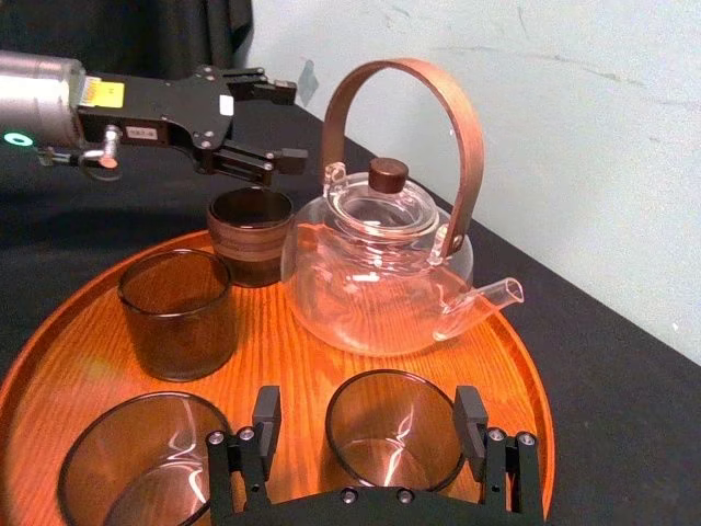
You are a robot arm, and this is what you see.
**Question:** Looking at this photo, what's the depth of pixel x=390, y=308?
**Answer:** 28.1 cm

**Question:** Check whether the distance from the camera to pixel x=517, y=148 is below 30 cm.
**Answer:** no

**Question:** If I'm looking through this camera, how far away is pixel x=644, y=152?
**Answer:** 35.5 cm

